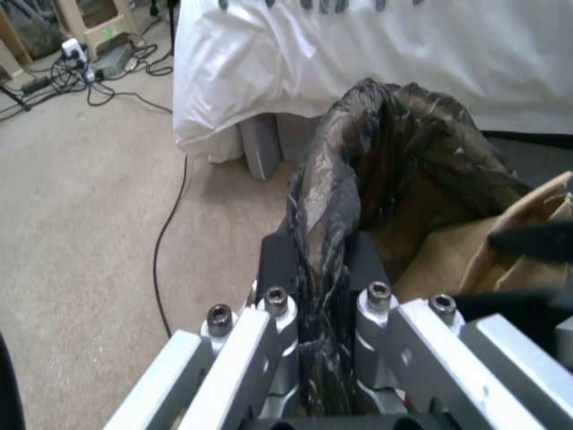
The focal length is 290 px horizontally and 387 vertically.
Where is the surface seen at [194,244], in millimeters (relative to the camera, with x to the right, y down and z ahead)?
(-249, 51, 803)

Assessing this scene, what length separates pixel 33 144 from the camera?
1286 mm

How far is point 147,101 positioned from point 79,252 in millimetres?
729

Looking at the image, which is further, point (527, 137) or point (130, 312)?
point (130, 312)

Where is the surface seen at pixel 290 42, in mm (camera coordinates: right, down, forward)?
(10, -267, 584)

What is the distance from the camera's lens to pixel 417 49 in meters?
0.470

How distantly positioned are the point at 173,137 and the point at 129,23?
100.3 centimetres

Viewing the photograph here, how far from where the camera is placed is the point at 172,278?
0.748 metres

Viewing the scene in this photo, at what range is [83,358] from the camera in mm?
653

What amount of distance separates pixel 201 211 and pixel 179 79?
29.1 cm

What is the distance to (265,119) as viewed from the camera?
32.44 inches

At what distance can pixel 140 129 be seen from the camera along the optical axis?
1231mm

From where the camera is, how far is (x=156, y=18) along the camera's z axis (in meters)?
2.156

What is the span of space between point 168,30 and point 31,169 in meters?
1.153

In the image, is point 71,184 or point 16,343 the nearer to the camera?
point 16,343

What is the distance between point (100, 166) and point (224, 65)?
0.745 m

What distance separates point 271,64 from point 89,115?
1182 millimetres

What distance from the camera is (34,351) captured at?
0.680 meters

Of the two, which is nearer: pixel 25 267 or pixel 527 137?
pixel 527 137

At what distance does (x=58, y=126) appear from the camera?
1.365 metres

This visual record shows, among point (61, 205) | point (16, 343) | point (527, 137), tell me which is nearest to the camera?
point (527, 137)

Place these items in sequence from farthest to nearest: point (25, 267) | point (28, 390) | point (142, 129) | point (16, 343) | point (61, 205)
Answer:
point (142, 129) → point (61, 205) → point (25, 267) → point (16, 343) → point (28, 390)

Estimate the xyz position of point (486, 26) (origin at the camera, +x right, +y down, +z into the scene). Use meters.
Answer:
(0.288, -0.208, 0.414)
